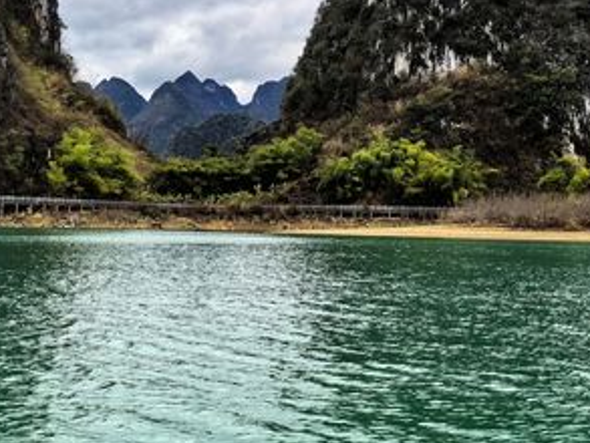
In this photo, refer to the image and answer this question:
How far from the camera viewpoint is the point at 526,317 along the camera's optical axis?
3789 cm

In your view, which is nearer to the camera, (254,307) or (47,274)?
(254,307)

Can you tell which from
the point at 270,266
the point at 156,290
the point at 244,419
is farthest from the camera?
the point at 270,266

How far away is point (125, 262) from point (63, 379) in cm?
3997

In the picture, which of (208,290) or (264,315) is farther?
(208,290)

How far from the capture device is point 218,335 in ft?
103

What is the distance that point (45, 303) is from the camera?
39.2 meters

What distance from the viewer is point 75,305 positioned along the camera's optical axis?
38717 mm

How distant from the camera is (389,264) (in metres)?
67.2

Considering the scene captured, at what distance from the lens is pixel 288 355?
27753 mm

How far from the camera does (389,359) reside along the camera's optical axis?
27.5 metres

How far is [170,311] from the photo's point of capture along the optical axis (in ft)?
122

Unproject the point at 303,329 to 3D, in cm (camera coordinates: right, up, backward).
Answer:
(27, -381, -3321)

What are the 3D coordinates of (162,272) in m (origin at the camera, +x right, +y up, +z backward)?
(-7.96, -3.06, -55.31)

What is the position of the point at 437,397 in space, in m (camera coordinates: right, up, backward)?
(3.39, -4.18, -22.49)

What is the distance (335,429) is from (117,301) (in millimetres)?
22796

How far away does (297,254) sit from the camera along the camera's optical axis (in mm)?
77461

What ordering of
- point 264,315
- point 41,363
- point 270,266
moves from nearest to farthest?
1. point 41,363
2. point 264,315
3. point 270,266

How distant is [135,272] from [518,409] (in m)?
36.5

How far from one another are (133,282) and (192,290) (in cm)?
489

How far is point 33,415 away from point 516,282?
124 feet

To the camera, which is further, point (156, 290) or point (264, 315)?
point (156, 290)

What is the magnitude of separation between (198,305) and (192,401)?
18180 millimetres
